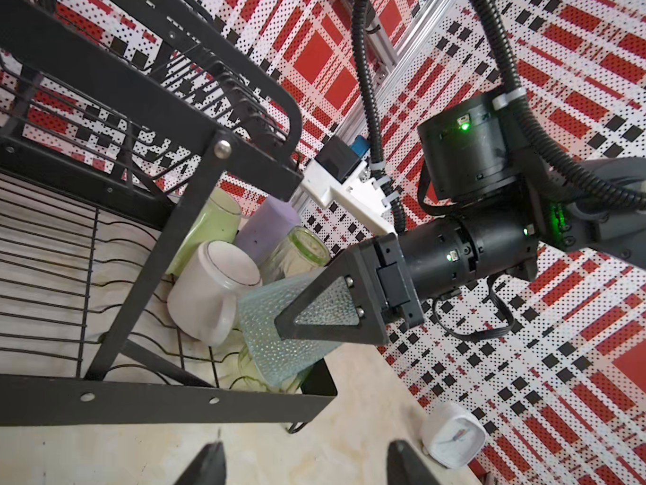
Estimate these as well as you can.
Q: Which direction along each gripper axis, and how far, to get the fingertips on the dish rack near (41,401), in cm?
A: The gripper should go 17.4 cm left, 7.5 cm down and 9.1 cm forward.
